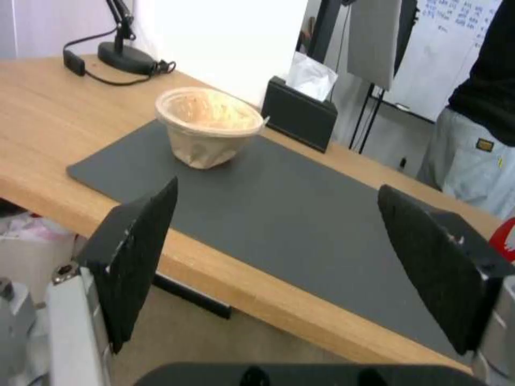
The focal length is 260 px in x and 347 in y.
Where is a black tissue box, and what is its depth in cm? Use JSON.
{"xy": [301, 117], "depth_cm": 70.7}
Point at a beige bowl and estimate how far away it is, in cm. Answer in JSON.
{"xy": [208, 135], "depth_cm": 36.7}
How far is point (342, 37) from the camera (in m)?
2.611
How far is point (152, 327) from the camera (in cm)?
109.5
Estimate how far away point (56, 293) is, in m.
0.071
